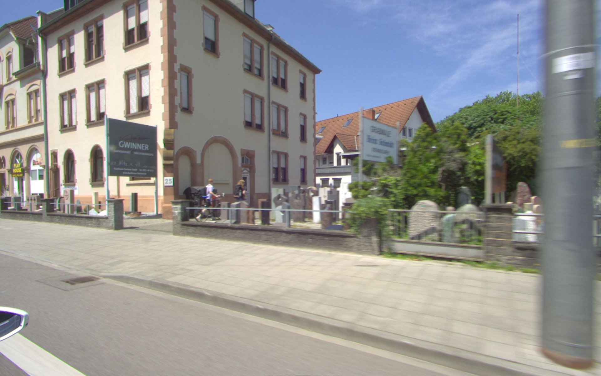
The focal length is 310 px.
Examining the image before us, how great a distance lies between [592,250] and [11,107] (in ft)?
110

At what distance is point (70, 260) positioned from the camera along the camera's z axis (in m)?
6.84

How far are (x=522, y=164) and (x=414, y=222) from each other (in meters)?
8.93

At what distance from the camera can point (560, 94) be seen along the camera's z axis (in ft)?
8.20

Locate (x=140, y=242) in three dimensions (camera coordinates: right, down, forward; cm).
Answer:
(-434, 128, 831)

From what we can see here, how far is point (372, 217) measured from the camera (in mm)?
6005

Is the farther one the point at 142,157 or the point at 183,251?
the point at 142,157

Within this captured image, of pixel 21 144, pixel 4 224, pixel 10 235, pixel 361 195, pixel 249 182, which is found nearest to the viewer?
pixel 361 195

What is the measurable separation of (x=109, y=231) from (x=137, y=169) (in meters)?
3.43

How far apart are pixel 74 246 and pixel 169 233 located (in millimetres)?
2395

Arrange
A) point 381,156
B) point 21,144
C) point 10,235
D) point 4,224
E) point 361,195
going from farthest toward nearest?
point 21,144
point 4,224
point 10,235
point 381,156
point 361,195

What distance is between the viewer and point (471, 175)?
9.71 meters

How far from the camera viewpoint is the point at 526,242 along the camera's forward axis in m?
5.59

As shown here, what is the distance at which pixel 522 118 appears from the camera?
13276 mm

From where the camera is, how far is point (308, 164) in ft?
85.2

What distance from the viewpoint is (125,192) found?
53.2 feet

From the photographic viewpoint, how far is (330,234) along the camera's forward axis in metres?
6.67

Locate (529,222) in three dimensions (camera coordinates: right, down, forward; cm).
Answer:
(481, 58, 646)

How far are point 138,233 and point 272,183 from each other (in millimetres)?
12099

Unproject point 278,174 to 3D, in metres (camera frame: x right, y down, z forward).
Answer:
(-1.65, -1.37, 22.32)

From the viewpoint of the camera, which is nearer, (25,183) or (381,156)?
(381,156)

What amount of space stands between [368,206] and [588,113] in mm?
3821
